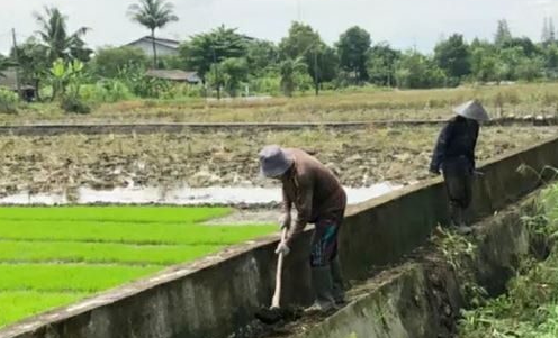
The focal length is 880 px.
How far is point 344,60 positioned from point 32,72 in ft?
78.3

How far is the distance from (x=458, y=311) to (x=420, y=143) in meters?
17.3

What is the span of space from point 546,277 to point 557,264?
264mm

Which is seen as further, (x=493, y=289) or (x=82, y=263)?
(x=82, y=263)

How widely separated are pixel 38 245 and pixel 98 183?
8.06 meters

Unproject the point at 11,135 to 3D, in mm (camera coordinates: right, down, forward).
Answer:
(-10121, -1276, 34461)

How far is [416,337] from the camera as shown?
7.47 meters

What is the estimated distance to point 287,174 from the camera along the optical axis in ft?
19.6

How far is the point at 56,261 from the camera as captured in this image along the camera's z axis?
11451 mm

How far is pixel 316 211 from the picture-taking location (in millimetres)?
6358

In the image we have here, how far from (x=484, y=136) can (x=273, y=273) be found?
20.2 metres

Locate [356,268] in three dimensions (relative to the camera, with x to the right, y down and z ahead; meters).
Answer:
(0.67, 0.88, 7.66)

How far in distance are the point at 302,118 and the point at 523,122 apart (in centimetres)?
968

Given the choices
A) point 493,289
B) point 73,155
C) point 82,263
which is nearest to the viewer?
point 493,289

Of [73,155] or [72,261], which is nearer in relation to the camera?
[72,261]

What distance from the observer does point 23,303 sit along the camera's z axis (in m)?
8.67

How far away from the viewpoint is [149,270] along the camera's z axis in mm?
10341

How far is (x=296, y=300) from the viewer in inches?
268

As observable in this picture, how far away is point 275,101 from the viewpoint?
164 feet

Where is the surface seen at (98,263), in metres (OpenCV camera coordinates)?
(-2.23, 1.17, 11.11)

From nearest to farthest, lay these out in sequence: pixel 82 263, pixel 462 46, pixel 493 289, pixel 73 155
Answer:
1. pixel 493 289
2. pixel 82 263
3. pixel 73 155
4. pixel 462 46

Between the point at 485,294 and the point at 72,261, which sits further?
the point at 72,261

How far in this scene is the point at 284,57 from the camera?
220 feet
